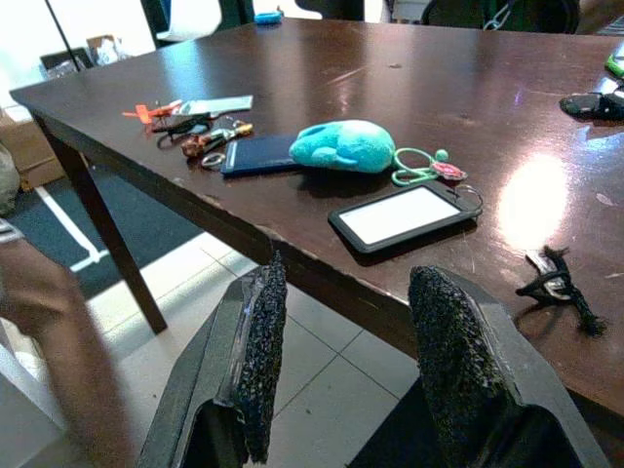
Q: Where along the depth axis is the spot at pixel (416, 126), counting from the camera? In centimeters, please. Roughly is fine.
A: 43 centimeters
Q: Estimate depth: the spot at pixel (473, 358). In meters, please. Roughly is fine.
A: 0.07 meters
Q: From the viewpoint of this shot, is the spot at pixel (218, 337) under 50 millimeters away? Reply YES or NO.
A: NO
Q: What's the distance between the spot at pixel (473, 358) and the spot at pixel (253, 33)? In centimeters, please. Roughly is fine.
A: 99 centimeters
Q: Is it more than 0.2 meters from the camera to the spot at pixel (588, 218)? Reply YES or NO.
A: YES
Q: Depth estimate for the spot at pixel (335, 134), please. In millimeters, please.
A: 349 millimeters
